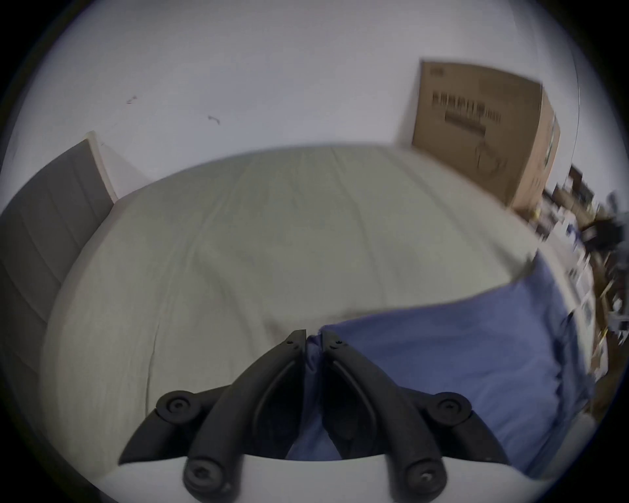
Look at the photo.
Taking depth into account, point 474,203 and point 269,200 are 56 cm apart.
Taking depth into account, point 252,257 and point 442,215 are 38 cm apart.
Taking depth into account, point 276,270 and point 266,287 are 3 cm apart.
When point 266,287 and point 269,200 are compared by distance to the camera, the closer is point 266,287.
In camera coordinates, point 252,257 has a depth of 25 cm.
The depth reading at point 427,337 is 15 cm.
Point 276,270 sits 23 cm from the camera.
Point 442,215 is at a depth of 33 cm.
